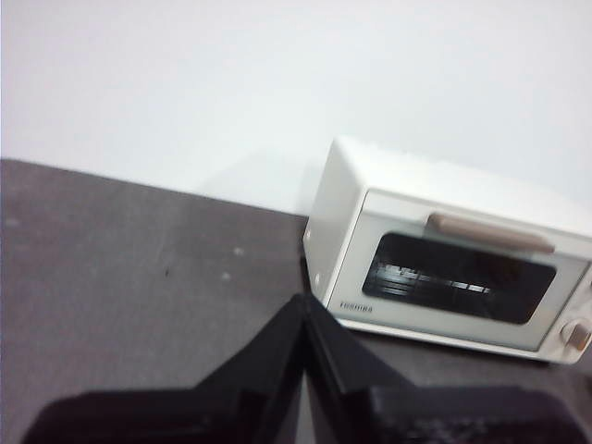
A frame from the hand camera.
At what distance from the camera does the oven at <444, 268> appear? A rough figure will do.
0.48 metres
Between the spot at pixel <98, 95> and the oven at <444, 268>, how far is it? A rough figure will do.
0.61 metres
Check whether the distance from the camera to the spot at pixel <130, 191> is below 0.35 metres.
No
Length of the straight line joining the spot at pixel <419, 303> and the spot at pixel <130, 191>? A rough figure will do.
0.52 metres
